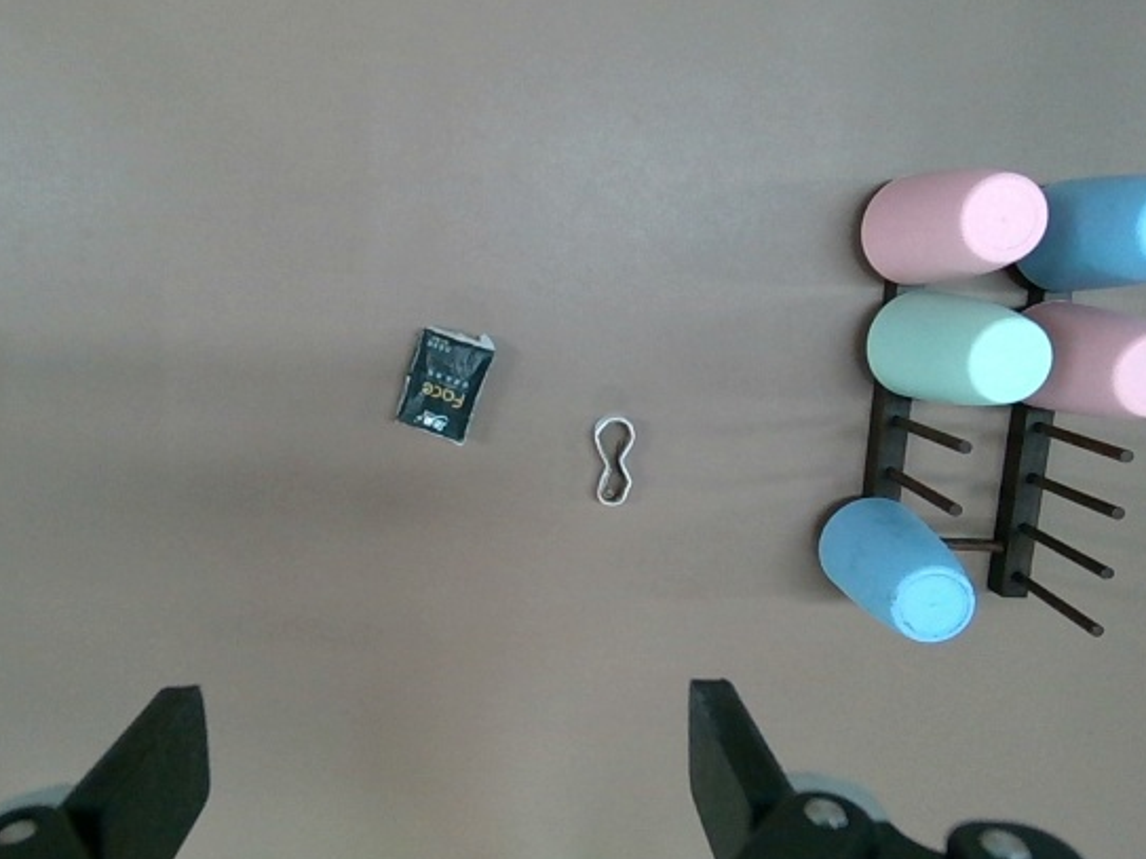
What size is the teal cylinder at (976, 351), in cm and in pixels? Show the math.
Actual size ≈ 12.8 cm
Edges: (868, 337), (1052, 362)
Size in pixels = √((1052 - 868)² + (362 - 337)²) = 186 px
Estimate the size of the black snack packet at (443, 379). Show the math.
Actual size ≈ 7.6 cm
Edges: (426, 430), (460, 335)
Size in pixels = √((460 - 426)² + (430 - 335)²) = 101 px
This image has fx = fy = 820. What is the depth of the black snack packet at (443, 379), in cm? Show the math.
Depth = focal length · actual size / size in pixels = 820 · 7.6 / 101 = 61.7 cm
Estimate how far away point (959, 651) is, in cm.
65.7
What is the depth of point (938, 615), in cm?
50.8
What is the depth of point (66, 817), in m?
0.11
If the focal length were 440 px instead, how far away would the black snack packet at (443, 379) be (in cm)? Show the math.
Depth = focal length · actual size / size in pixels = 440 · 7.6 / 101 = 33.1 cm
